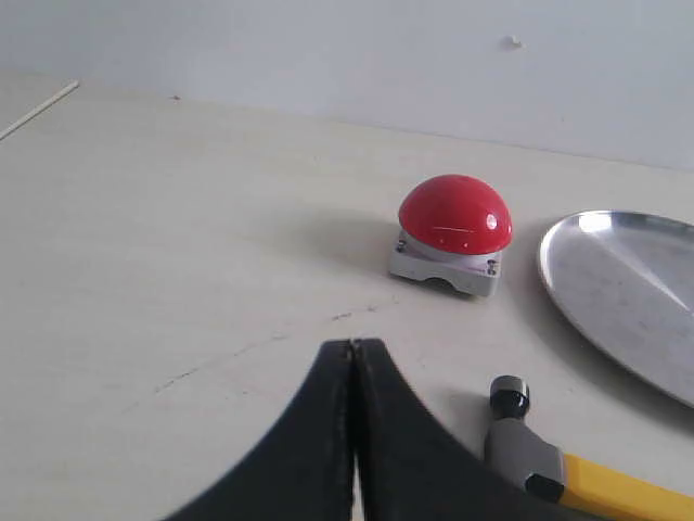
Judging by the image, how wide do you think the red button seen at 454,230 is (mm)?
Measured across, the red button seen at 454,230 comes to 88 mm.

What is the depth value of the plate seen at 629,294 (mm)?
The plate seen at 629,294 appears at a camera distance of 455 mm.

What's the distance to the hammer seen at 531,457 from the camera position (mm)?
From where the picture was taken, the hammer seen at 531,457 is about 279 mm away.

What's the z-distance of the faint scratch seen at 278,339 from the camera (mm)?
The faint scratch seen at 278,339 has a depth from the camera of 364 mm.

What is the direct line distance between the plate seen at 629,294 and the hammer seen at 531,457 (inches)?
In the real scene, the plate seen at 629,294 and the hammer seen at 531,457 are separated by 9.3 in, point to point.

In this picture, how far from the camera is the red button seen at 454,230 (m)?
Looking through the camera, the red button seen at 454,230 is about 0.407 m away.

